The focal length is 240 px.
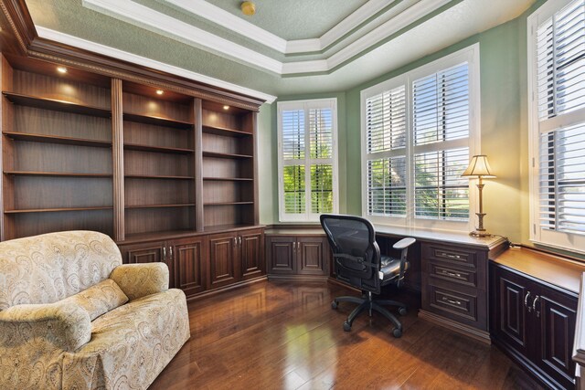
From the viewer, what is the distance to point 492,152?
242 cm

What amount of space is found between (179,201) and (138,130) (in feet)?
3.27

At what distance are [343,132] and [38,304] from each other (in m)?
3.67

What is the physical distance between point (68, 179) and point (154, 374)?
7.14ft

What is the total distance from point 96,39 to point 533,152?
165 inches

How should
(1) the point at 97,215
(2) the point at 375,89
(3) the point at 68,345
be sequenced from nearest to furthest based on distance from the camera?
(3) the point at 68,345, (1) the point at 97,215, (2) the point at 375,89

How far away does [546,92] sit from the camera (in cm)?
200

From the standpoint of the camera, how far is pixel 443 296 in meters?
2.24

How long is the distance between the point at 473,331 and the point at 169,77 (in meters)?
3.93

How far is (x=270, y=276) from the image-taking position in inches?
137

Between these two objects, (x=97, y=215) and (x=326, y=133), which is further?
(x=326, y=133)

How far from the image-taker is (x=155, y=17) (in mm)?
2205

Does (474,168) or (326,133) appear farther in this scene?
(326,133)

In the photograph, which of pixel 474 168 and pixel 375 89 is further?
pixel 375 89

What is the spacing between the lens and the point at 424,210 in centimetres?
294

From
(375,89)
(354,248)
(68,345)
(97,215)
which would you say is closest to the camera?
(68,345)

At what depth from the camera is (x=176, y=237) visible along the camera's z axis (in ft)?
9.00

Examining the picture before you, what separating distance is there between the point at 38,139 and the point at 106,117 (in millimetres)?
630

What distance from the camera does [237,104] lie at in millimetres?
3350

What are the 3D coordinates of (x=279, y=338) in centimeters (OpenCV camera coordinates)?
(-12, 125, 209)

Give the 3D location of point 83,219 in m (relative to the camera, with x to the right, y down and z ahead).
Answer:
(-2.25, 0.27, 2.60)

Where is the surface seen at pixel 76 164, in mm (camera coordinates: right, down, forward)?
(-2304, -321, 2566)

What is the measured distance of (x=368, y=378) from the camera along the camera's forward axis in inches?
63.8
